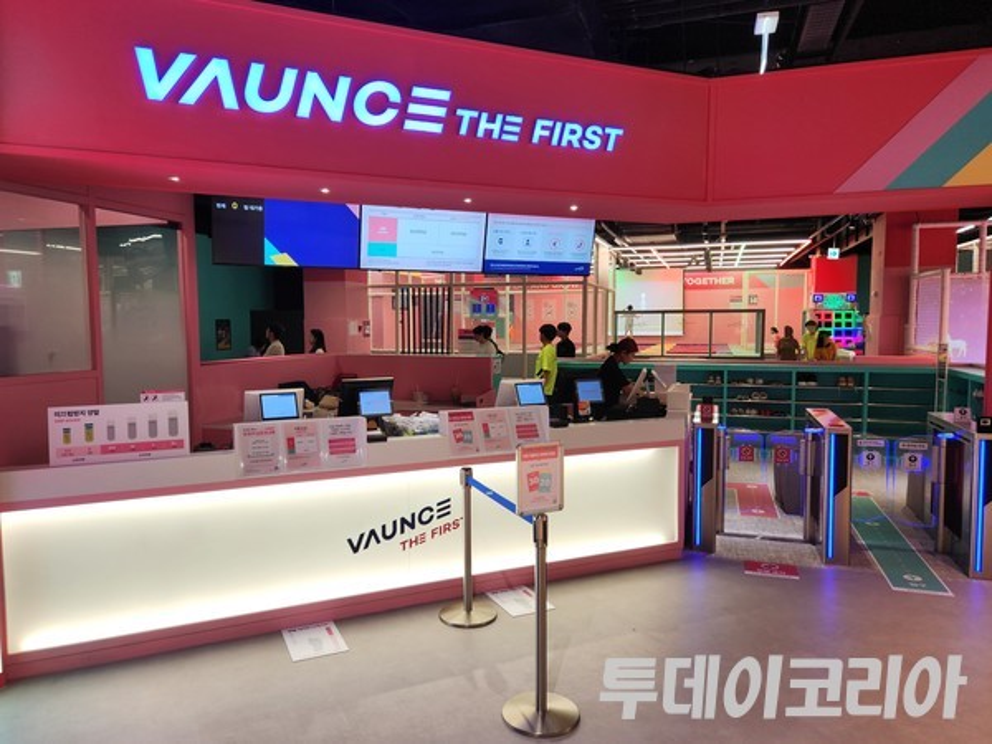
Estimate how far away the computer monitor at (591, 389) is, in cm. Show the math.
Endpoints: (576, 390), (602, 390)
Real span ≈ 19.9 cm
Apparent span = 602 - 576 = 26 px
Focal length ≈ 660 px
Distance from the camera = focal length · real span / apparent span = 660 · 19.9 / 26 = 505.2 cm
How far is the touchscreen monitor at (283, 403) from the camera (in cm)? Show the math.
Endpoints: (258, 405), (301, 405)
Real span ≈ 27.4 cm
Apparent span = 301 - 258 = 43 px
Distance from the camera = focal length · real span / apparent span = 660 · 27.4 / 43 = 420.6 cm
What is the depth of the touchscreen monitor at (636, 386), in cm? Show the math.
Endpoints: (647, 371), (622, 402)
Real span ≈ 31.9 cm
Apparent span = √((647 - 622)² + (402 - 371)²) = 40 px
Distance from the camera = focal length · real span / apparent span = 660 · 31.9 / 40 = 526.4 cm
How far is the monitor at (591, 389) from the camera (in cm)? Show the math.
Endpoints: (576, 390), (602, 390)
Real span ≈ 19.9 cm
Apparent span = 602 - 576 = 26 px
Distance from the camera = focal length · real span / apparent span = 660 · 19.9 / 26 = 505.2 cm
